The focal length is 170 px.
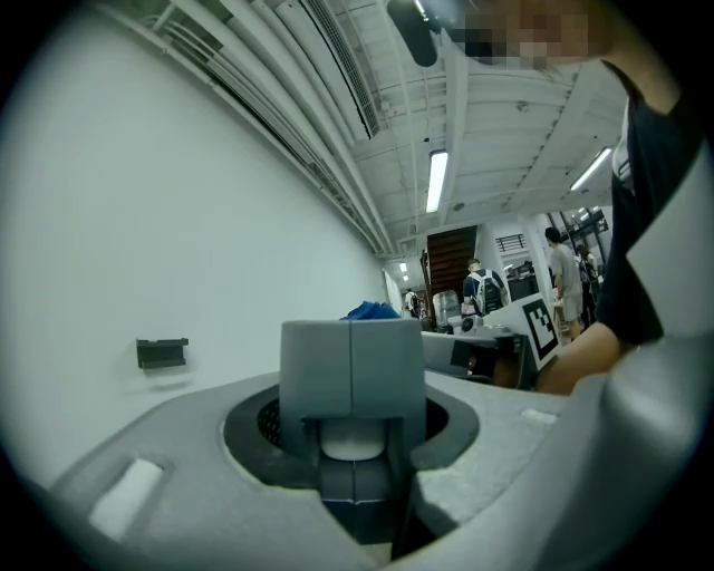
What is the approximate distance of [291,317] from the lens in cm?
107.2

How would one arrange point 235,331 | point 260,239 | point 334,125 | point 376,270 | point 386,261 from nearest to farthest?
point 235,331 → point 260,239 → point 334,125 → point 376,270 → point 386,261

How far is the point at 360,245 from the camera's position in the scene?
3.149 m

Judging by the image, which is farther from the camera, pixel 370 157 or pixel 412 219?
pixel 412 219

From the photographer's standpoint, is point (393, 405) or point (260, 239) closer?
point (393, 405)

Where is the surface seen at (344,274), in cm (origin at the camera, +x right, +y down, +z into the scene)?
(-9.2, -7.8, 207.8)

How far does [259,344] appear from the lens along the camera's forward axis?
2.573 feet

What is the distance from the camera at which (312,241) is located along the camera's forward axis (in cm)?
153.0

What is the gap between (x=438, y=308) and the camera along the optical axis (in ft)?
13.293

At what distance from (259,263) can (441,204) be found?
287.7 centimetres

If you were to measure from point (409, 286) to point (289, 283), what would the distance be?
4.919m

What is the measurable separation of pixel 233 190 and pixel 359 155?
1.564 m

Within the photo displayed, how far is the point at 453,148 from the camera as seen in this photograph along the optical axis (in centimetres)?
142.9

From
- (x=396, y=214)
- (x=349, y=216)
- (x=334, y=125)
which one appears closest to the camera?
(x=334, y=125)

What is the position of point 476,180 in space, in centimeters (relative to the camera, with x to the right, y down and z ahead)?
(201.4, -162.8, 210.0)

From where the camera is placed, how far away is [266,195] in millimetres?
1027

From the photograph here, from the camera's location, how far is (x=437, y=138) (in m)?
1.474

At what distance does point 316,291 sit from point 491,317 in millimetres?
1351

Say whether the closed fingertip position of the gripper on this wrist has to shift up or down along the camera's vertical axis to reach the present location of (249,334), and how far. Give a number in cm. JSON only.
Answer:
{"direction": "down", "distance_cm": 21.0}

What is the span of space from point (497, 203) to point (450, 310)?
267.0 centimetres

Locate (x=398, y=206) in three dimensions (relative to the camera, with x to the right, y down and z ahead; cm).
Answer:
(83.1, -131.0, 276.7)

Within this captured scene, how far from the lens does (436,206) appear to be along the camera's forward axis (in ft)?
7.472

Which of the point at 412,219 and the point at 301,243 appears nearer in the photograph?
the point at 301,243

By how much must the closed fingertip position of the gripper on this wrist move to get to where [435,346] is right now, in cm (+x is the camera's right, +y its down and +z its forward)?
(5.7, -0.3, 0.7)

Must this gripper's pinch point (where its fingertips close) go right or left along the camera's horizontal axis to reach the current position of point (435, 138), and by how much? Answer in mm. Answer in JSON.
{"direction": "right", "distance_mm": 959}

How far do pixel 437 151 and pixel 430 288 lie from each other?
3.881 m

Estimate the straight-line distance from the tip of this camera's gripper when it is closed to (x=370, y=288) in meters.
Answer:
3.119
